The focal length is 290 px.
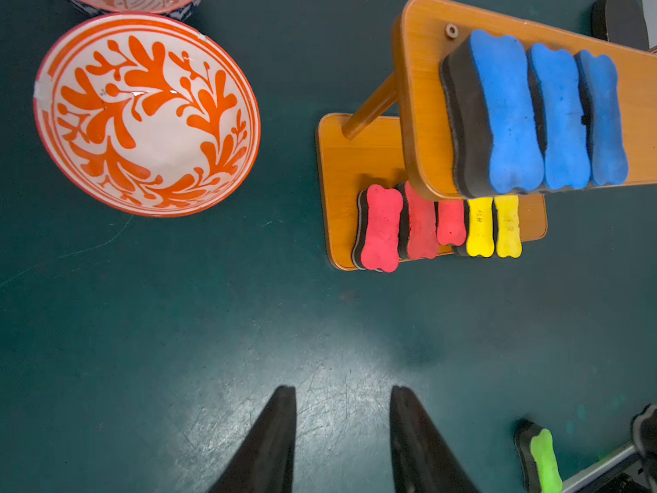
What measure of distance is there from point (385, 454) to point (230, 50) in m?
0.366

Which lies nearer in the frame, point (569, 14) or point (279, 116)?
point (279, 116)

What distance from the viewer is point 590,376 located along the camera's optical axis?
0.390 m

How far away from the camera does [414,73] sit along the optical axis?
13.8 cm

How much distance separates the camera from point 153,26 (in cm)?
18.0

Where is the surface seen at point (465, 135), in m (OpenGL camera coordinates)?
(0.066, 0.050, -0.137)

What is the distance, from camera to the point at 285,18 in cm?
26.4

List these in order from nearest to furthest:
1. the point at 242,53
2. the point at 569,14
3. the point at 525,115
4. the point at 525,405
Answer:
1. the point at 525,115
2. the point at 242,53
3. the point at 525,405
4. the point at 569,14

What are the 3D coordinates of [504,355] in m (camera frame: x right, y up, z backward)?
(0.207, -0.120, -0.338)

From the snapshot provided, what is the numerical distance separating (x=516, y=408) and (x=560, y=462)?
0.106 meters

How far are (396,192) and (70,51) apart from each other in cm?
23.2

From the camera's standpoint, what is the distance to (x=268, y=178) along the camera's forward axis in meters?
0.255

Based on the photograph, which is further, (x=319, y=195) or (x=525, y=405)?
(x=525, y=405)

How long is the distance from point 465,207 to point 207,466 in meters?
0.306

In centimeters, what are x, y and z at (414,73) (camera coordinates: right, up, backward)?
(4.2, 7.8, -13.8)

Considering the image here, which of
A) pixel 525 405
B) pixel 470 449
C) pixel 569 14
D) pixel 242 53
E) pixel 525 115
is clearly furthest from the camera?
pixel 569 14

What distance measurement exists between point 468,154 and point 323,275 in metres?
0.163

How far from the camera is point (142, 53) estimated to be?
0.192 m

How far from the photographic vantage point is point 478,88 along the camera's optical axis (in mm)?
127

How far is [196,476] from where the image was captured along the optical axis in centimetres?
23.0

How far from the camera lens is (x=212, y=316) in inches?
9.32

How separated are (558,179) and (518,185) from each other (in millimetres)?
28

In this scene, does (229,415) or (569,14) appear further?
(569,14)
